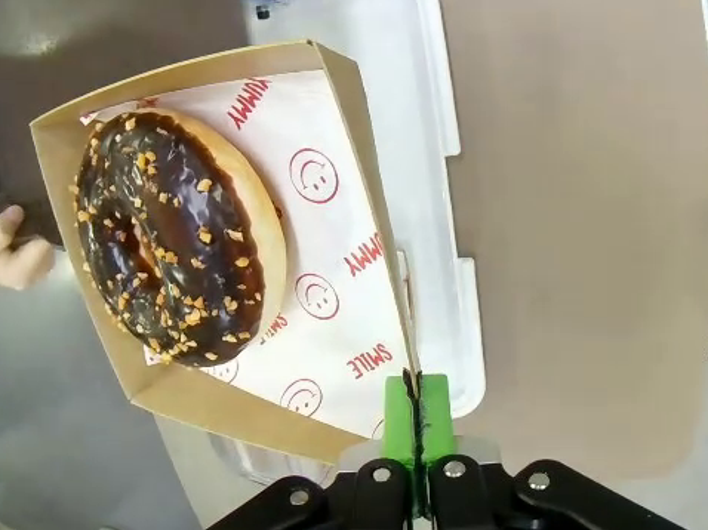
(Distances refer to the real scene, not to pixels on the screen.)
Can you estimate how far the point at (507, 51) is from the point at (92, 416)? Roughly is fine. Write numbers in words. Two hundred thirty-seven centimetres.
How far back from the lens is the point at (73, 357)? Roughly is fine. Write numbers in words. Two hundred ten centimetres.
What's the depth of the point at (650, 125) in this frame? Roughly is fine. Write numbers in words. Forty-three centimetres.
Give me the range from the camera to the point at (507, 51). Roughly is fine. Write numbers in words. Forty-four centimetres.
